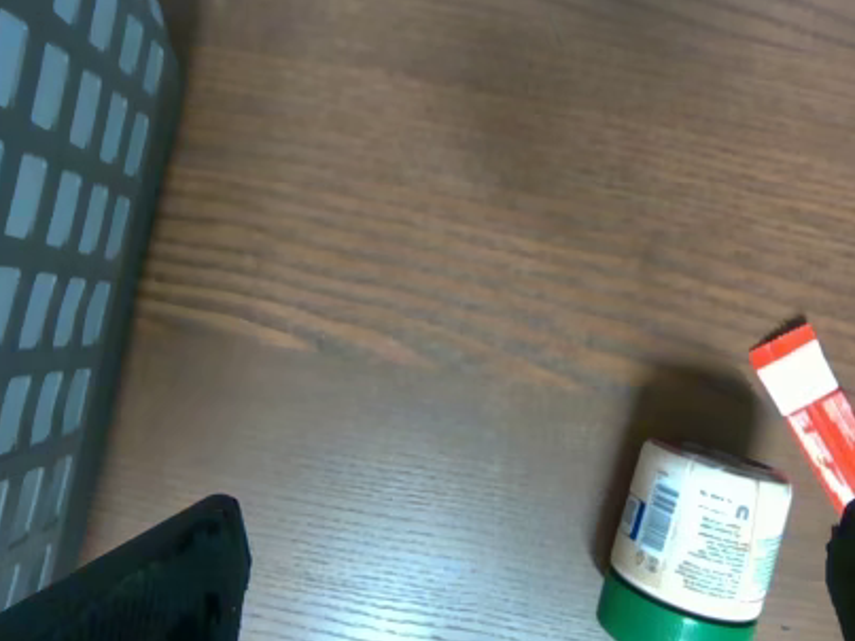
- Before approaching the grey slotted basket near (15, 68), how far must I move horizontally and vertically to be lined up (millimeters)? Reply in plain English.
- 153 millimeters left and 43 millimeters up to line up with the grey slotted basket.
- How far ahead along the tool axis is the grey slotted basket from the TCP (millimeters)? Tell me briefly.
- Close to 140 millimeters.
